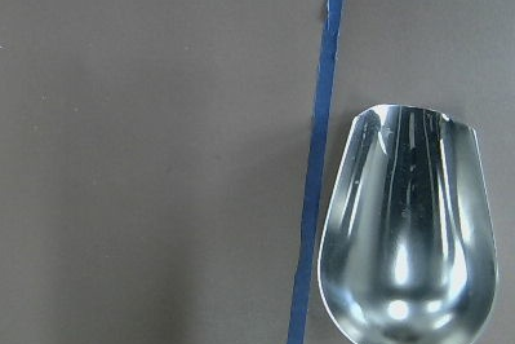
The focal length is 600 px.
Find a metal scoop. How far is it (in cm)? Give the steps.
Location: (407, 251)
Opposite edges: (320, 284), (496, 284)
Apparent span = 496 − 320 = 176 px
Physical span ≈ 9.8 cm
Distance = focal length × physical span / apparent span = 600 × 9.8 / 176 = 33.4 cm
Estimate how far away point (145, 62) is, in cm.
38.8
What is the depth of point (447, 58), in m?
0.369
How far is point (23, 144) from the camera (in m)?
0.397
